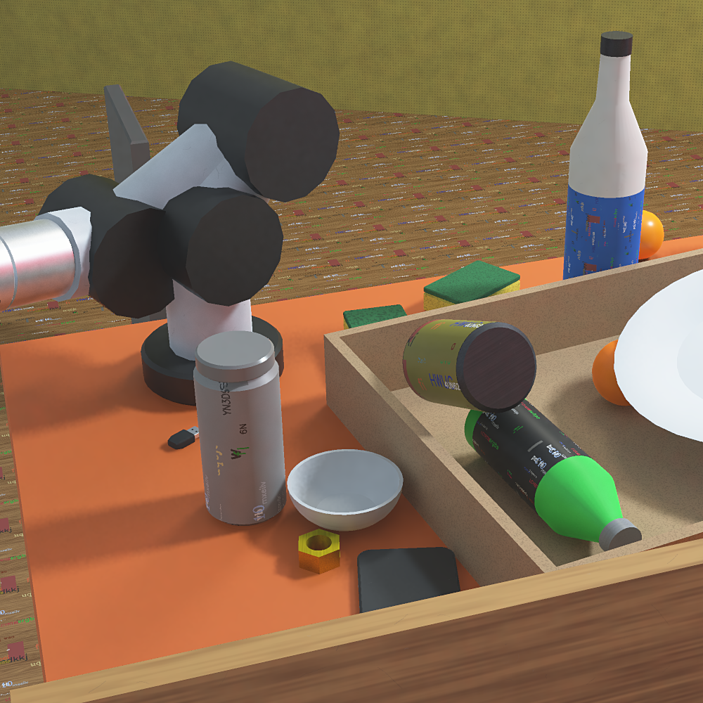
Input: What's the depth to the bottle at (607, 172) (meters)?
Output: 1.27
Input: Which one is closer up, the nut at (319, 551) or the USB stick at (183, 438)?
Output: nut
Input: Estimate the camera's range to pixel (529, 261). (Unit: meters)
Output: 3.30
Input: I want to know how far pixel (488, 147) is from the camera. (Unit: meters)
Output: 4.04
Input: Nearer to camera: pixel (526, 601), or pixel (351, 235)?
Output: pixel (526, 601)
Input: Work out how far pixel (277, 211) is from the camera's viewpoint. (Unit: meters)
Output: 3.63
